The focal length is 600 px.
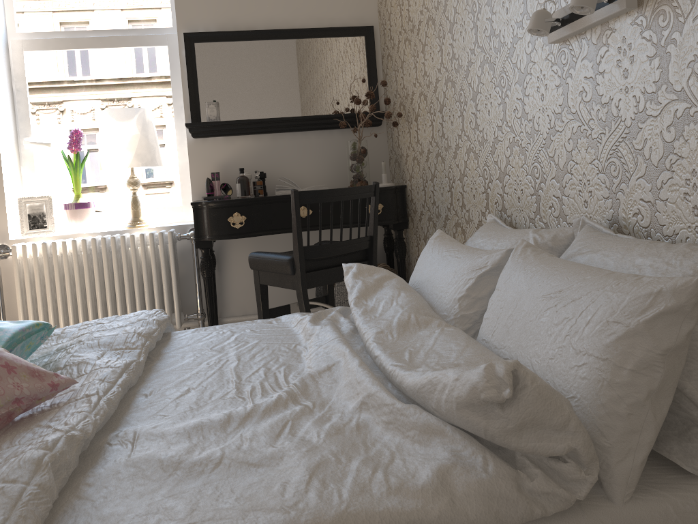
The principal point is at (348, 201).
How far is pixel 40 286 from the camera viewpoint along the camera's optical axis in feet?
10.0

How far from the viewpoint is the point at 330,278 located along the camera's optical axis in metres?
2.52

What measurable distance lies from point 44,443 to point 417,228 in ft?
7.56

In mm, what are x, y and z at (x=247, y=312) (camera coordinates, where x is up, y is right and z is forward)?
(-623, -570, 3384)

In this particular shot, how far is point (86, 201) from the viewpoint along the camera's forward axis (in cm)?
346

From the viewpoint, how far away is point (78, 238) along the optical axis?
3132mm

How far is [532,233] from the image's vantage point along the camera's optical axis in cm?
153

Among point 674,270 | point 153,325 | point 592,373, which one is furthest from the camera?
point 153,325

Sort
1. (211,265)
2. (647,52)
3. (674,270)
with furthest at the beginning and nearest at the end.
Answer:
(211,265), (647,52), (674,270)

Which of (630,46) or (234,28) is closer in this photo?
(630,46)

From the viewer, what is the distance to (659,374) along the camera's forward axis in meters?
0.83

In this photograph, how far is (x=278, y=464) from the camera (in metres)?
0.87

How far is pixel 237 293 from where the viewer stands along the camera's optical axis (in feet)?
11.1

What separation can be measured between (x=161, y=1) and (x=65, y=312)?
1828 mm

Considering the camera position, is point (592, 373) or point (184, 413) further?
point (184, 413)

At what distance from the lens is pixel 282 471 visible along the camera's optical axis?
852mm

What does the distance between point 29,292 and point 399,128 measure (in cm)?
207

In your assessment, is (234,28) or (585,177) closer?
(585,177)

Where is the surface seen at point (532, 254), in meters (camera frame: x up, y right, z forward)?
(-0.11, 0.38, 1.23)

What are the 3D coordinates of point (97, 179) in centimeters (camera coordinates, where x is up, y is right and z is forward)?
(13, -145, 347)

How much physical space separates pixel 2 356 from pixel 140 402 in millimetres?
268

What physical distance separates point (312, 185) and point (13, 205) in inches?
63.9

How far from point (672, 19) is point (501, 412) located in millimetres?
826
